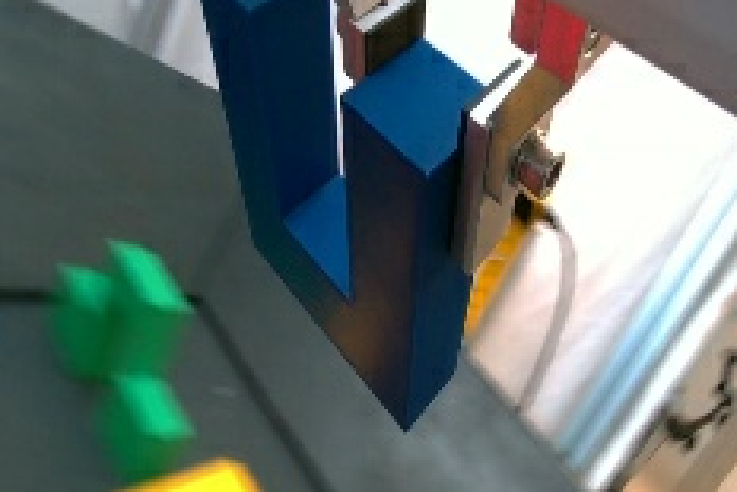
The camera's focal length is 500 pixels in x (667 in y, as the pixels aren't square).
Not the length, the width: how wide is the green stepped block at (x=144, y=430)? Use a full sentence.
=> The green stepped block at (x=144, y=430) measures 63 millimetres across.
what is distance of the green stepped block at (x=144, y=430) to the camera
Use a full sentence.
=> Seen from the camera, the green stepped block at (x=144, y=430) lies at a depth of 370 millimetres.
